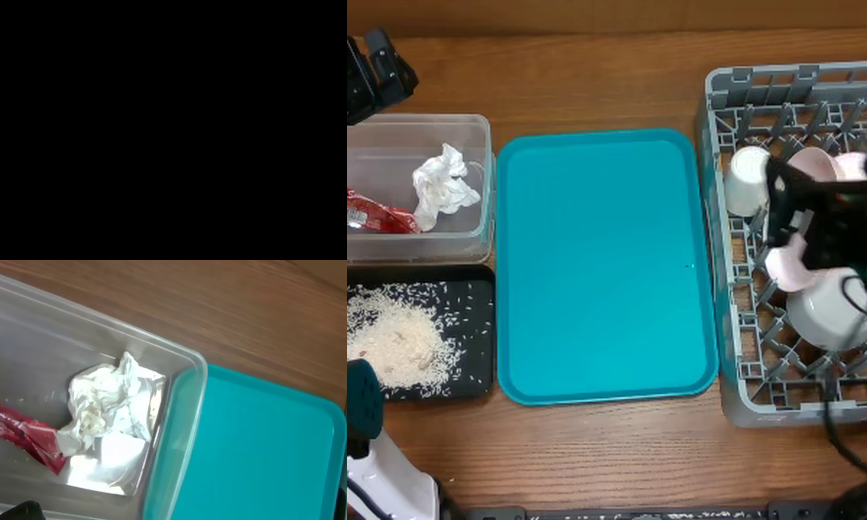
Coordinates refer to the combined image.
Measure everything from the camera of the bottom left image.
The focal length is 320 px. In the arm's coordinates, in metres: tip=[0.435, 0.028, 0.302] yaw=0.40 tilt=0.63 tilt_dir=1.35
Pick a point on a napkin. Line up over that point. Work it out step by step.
Napkin: at (113, 406)
Where the gripper would land: (96, 444)
Gap right in the image ≈ 0.013 m
Gap up in the image ≈ 0.042 m
Image right, in the arm's axes = (cos(yaw), sin(yaw)) = (cos(0.40), sin(0.40)) = (0.921, 0.389)
Image up, in the arm's axes = (-sin(yaw), cos(yaw)) = (-0.389, 0.921)
Move = gap right × image right + gap up × image up = 0.013 × (0.921, 0.389) + 0.042 × (-0.389, 0.921) = (-0.004, 0.044) m
Target = tip + move = (0.435, 0.028) + (-0.004, 0.044) = (0.431, 0.072) m
Distance to move = √((-0.004)² + 0.044²) = 0.044 m
Already lined up (within 0.02 m)? 0.044 ≥ 0.02, so no
